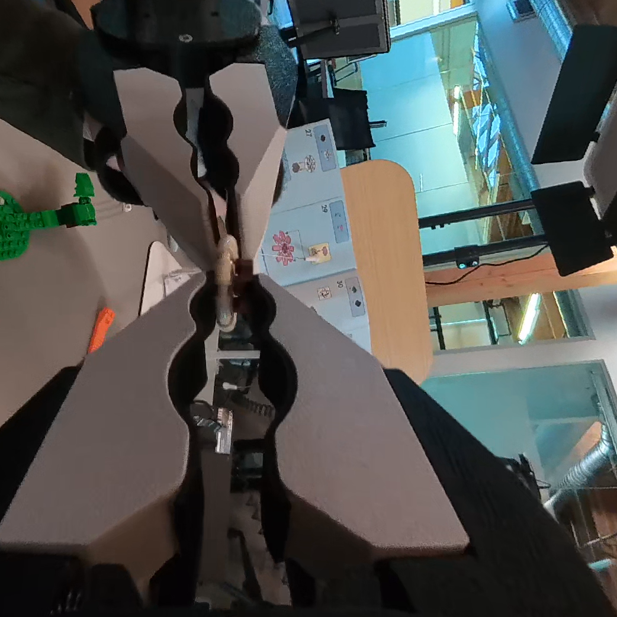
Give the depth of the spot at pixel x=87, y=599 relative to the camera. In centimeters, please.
~5.4 cm

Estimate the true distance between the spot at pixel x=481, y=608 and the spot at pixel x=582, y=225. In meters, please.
~0.870 m

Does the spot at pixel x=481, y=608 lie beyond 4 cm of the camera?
Yes

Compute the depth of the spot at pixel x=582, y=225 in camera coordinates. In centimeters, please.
~82.2 cm

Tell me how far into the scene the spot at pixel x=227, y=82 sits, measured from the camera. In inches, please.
~7.5 in

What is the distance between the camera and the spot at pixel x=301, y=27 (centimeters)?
~167.1 cm

